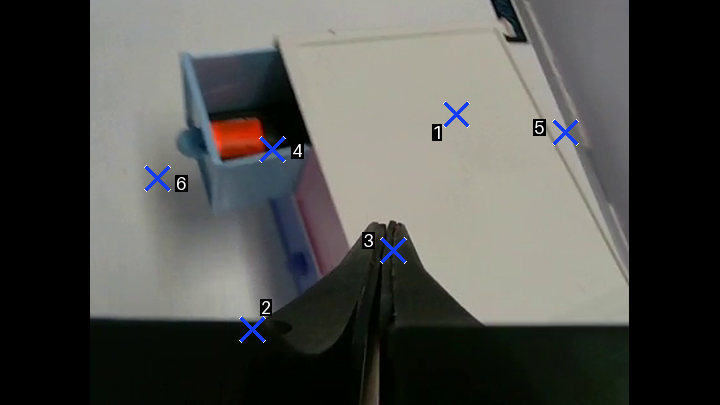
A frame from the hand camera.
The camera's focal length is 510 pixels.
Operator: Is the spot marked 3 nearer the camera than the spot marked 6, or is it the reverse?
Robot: the spot marked 3
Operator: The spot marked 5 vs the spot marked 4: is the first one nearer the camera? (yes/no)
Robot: no
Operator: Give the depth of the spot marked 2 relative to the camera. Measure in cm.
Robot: 3.6 centimetres
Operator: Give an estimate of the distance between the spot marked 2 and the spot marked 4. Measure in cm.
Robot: 31.3 centimetres
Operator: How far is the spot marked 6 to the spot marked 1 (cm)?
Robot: 25.3 centimetres
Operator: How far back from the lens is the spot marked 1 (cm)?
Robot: 32.9 centimetres
